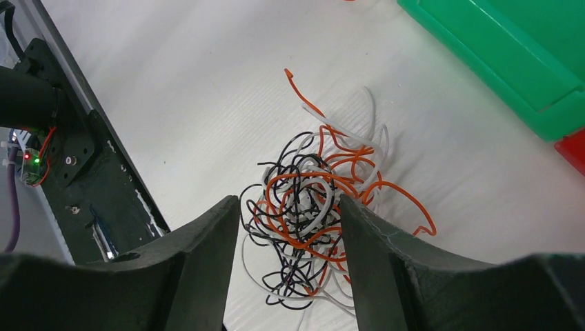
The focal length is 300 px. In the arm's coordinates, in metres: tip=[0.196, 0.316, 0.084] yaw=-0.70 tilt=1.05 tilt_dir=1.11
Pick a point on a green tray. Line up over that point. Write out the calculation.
Green tray: at (517, 38)
Where the gripper would land: (313, 200)
Offset right in the image ≈ 0.108 m
Offset up in the image ≈ 0.078 m
Image right, in the arm's axes = (cos(yaw), sin(yaw)) = (cos(-0.70), sin(-0.70)) = (0.765, -0.644)
Image up, in the arm's axes = (-sin(yaw), cos(yaw)) = (0.644, 0.765)
Move = offset right × image right + offset up × image up = 0.108 × (0.765, -0.644) + 0.078 × (0.644, 0.765) = (0.133, -0.010) m
Target = tip + move = (0.196, 0.316) + (0.133, -0.010) = (0.329, 0.306) m
Distance to move = √(0.133² + (-0.010)²) = 0.133 m
Lined up before the move (within 0.02 m)? 0.133 ≥ 0.02, so no
